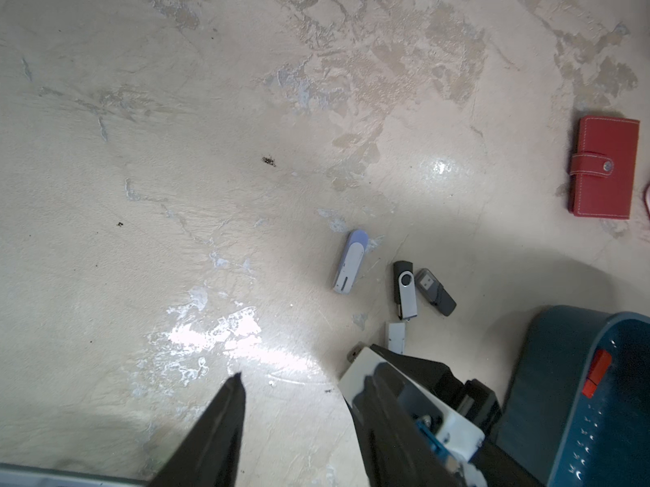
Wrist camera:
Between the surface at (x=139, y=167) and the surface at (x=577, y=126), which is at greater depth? the surface at (x=577, y=126)
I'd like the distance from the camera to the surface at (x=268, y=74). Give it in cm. about 23.8 cm
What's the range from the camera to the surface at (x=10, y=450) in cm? about 20.4 cm
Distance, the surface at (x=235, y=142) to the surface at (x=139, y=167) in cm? about 8.0 cm
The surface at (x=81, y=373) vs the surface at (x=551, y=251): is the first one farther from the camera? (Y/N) N
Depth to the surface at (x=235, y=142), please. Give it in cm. about 23.4 cm
